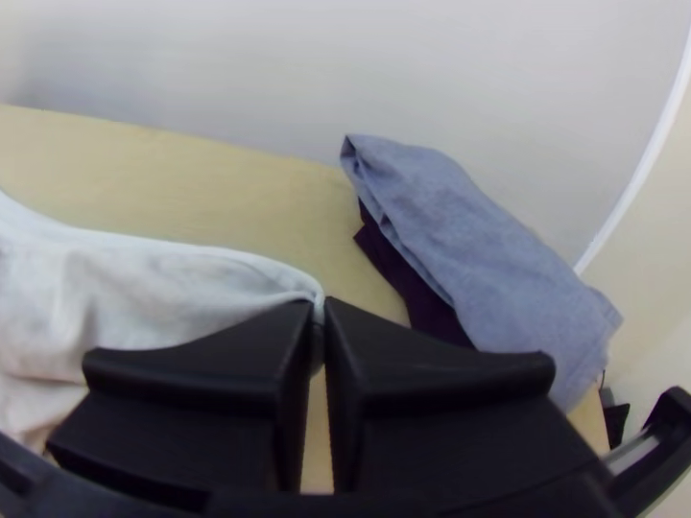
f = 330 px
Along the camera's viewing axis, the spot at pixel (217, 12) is 35.8 centimetres out.
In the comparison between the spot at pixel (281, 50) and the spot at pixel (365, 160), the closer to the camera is the spot at pixel (365, 160).
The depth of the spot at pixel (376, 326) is 7.2 centimetres.
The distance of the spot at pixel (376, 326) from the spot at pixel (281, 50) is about 46.7 centimetres.
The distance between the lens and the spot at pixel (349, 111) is 46.2 centimetres.
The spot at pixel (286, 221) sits 33.5 centimetres from the camera.
